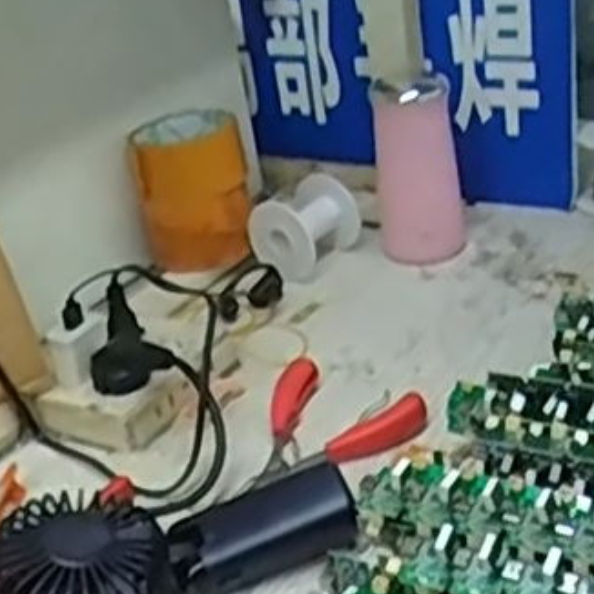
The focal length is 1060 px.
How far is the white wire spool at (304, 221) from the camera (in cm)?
83.7
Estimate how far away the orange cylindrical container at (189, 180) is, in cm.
83.3
